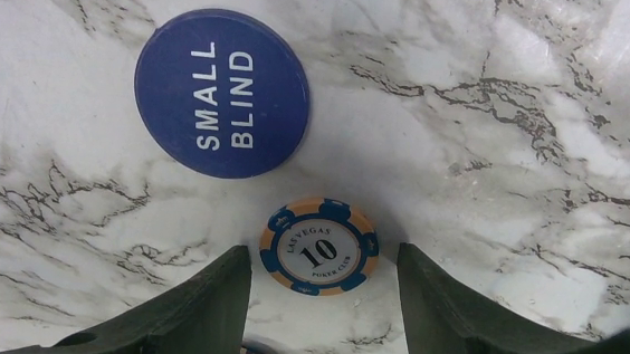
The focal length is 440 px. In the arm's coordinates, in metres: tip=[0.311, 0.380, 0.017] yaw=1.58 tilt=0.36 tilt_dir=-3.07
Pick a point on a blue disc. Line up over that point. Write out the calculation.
Blue disc: pixel (222, 86)
Spot straight below the gripper: (323, 252)
Gap right in the picture ≈ -0.024 m
Gap up in the picture ≈ 0.057 m
Picture right, in the arm's axes = (cos(yaw), sin(yaw)) = (cos(1.58), sin(1.58)) = (-0.009, 1.000)
Picture up, in the arm's axes = (-sin(yaw), cos(yaw)) = (-1.000, -0.009)
Move = gap right · picture right + gap up · picture up = -0.024 · (-0.009, 1.000) + 0.057 · (-1.000, -0.009) = (-0.057, -0.025) m
New position = tip + move = (0.311, 0.380) + (-0.057, -0.025) = (0.254, 0.355) m
Distance to move = √((-0.057)² + (-0.025)²) = 0.062 m
Lined up before moving (within 0.02 m)? 0.062 ≥ 0.02, so no
